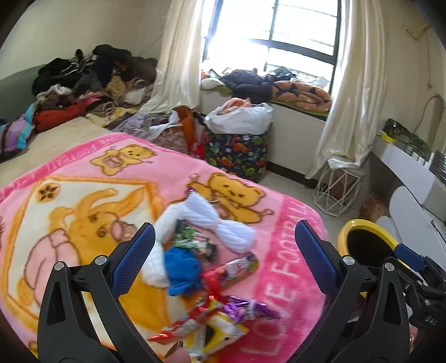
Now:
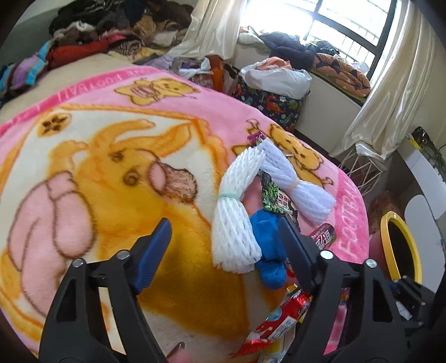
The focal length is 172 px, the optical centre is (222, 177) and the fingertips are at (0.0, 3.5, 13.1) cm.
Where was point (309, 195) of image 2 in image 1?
[226, 231]
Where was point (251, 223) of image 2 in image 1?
[165, 256]
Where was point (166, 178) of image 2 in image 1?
[122, 231]
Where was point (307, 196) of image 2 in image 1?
[225, 232]
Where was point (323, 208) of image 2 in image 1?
[241, 239]
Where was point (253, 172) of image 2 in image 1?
[170, 222]
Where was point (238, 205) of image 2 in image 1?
[157, 245]
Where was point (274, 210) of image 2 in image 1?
[183, 246]
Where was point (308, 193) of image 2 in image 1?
[227, 229]
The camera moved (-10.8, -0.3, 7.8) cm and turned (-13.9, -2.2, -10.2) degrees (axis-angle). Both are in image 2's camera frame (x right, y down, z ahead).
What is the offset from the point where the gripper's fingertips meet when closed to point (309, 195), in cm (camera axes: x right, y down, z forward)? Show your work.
Match in image 1: (226, 231)
Lens distortion: too large to triangulate
Depth ≈ 21.0 cm
Right of the camera ≈ 11.6 cm
Down from the camera ≈ 2.4 cm
From the fingertips = (right, down, depth) - fingertips = (11.6, 2.4, 21.0) - (0.0, 3.5, 13.1) = (11.6, -1.1, 7.9) cm
Is that point where the fingertips would close? no
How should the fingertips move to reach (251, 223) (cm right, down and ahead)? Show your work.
Match in image 1: (165, 256)
Lens distortion: too large to triangulate
Depth ≈ 14.8 cm
Right of the camera ≈ 2.6 cm
Down from the camera ≈ 4.1 cm
From the fingertips = (right, down, depth) - fingertips = (2.6, 4.1, 14.8) - (0.0, 3.5, 13.1) = (2.6, 0.6, 1.7) cm
Is that point where the fingertips would close? maybe
